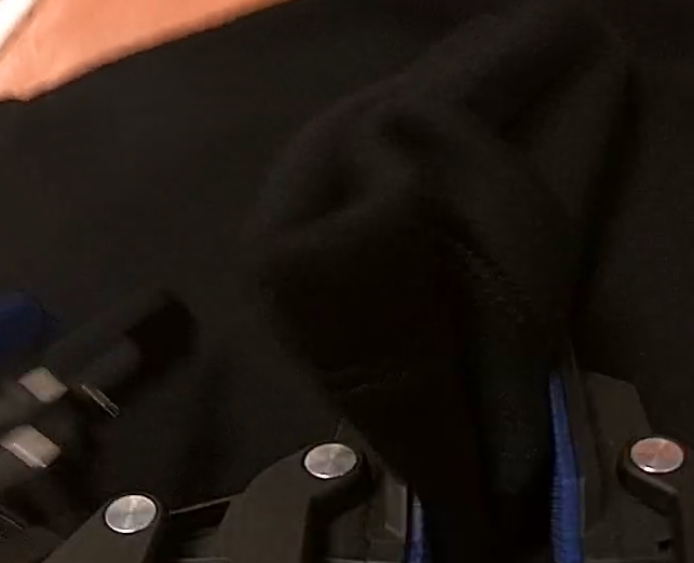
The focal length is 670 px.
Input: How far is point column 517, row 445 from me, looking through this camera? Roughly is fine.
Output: I'd estimate 95mm.
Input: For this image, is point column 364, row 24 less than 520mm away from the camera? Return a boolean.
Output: true
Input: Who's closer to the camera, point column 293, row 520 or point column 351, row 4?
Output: The closer one is point column 293, row 520.
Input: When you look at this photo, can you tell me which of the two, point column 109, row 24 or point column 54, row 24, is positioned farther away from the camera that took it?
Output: Point column 54, row 24 is farther.
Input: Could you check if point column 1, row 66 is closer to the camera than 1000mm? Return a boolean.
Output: true
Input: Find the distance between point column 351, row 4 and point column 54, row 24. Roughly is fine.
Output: It's about 362mm.
